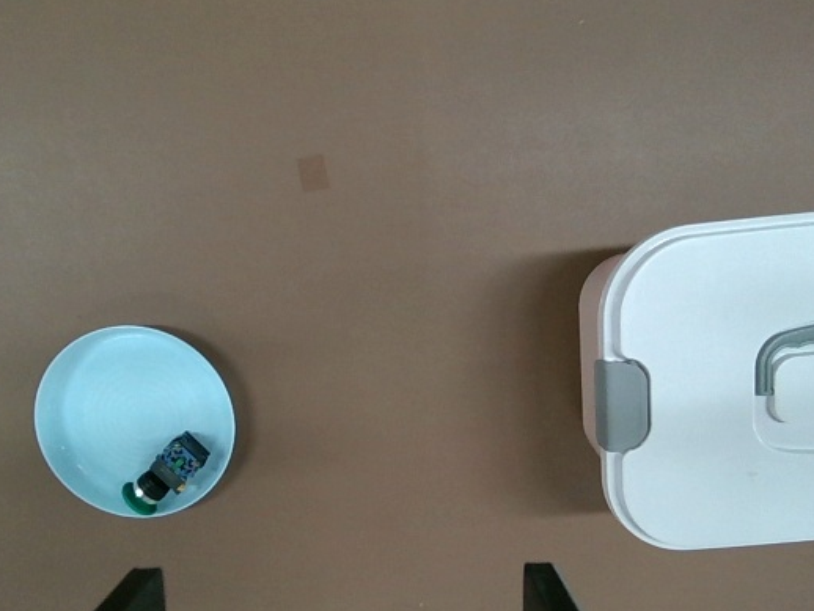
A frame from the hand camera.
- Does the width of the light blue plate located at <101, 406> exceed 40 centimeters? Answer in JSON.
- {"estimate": false}
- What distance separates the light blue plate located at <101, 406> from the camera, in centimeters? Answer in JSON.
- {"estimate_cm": 57.7}
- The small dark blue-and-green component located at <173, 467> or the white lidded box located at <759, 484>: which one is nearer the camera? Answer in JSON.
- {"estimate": "white lidded box"}
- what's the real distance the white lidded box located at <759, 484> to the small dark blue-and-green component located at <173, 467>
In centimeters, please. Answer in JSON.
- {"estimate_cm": 48.0}
